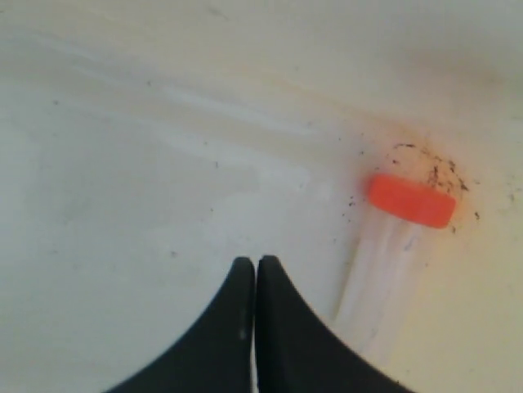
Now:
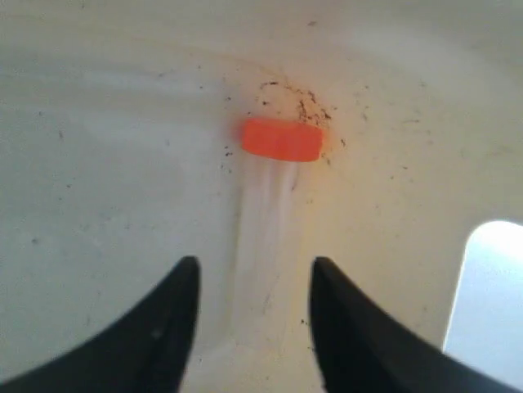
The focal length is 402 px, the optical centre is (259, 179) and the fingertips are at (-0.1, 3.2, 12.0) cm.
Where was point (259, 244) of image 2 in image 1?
[364, 295]
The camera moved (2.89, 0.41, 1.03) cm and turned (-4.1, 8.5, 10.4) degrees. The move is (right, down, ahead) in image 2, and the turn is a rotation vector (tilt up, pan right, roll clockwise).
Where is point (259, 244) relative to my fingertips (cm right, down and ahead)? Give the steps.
In image 1: (364, 295)
Lens distortion: small
Corrected for the turn = (364, 295) rotated by (4.1, -8.5, -10.4) degrees = (317, 247)
Parallax in x = 317 - 259 = 58 px
Pixels from centre = 317 - 259 = 58 px
Depth = (focal length * move right - pixels from centre * move ahead) / parallax = (402 * 2.89 - 58 * 1.03) / 58 = (1161.78 - 59.74) / 58 = 1102.04 / 58 = 19.0 cm
Right of the camera = (x - centre x) * depth / focal length = (259 - 259) * 19.0 / 402 = 0.0 cm
Down from the camera = (y - centre y) * depth / focal length = (244 - 179) * 19.0 / 402 = 3.1 cm
From the fingertips = (right, down, depth) - fingertips = (0.0, 3.1, 19.0) - (-0.1, 3.2, 12.0) = (0.1, -0.1, 7.0) cm
Between the fingers? no
